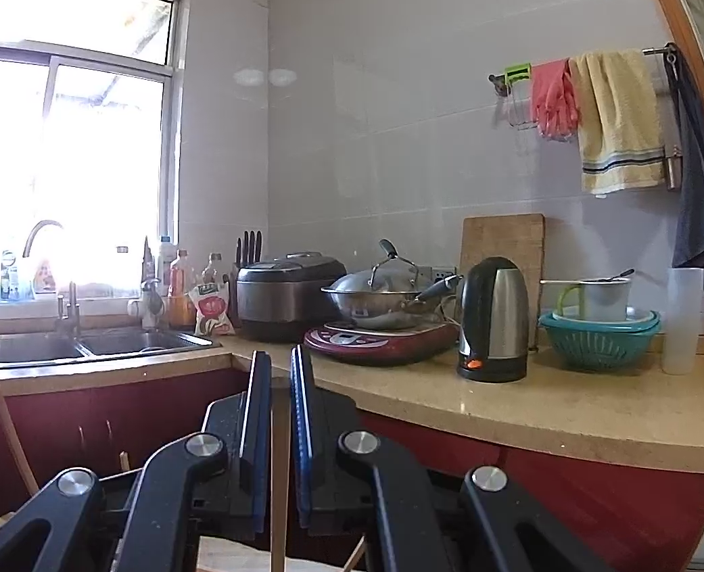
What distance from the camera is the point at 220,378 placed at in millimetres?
997

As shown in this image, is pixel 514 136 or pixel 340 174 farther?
pixel 340 174

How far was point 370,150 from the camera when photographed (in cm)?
142.4

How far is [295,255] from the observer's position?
128.7 cm

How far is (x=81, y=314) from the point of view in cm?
118.3

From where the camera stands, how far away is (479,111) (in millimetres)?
1134

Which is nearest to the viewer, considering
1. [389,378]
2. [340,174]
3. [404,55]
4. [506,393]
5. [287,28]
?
[506,393]

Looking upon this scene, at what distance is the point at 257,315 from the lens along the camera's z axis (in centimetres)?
113.6

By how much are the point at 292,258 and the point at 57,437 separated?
810 millimetres

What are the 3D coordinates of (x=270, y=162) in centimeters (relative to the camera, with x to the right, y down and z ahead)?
(-35.9, -56.0, 179.6)

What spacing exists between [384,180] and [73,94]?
1247 mm

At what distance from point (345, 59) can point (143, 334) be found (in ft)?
4.17

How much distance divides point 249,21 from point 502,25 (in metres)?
1.28

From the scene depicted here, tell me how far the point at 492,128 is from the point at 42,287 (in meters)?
1.53

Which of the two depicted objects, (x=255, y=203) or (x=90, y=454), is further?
(x=255, y=203)

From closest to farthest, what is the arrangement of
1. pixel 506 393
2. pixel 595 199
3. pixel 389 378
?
pixel 506 393, pixel 389 378, pixel 595 199

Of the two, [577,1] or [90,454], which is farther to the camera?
[577,1]

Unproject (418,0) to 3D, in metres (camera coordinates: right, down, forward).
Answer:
(0.285, -1.005, 1.218)

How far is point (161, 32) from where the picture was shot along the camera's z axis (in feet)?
4.89

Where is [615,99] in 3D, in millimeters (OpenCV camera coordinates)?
(657, -419, 771)

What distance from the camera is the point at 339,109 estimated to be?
1.51 meters

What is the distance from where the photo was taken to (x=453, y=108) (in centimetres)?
119.4

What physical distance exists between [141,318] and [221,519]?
1.41 meters
